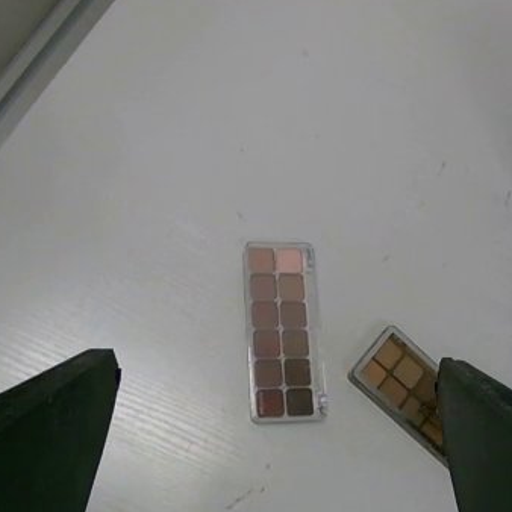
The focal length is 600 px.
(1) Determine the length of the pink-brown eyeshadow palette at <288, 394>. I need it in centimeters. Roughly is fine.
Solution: 13
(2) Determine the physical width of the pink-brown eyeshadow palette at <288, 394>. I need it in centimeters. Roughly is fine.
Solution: 5
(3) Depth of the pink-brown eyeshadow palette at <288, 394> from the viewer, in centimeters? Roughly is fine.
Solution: 41
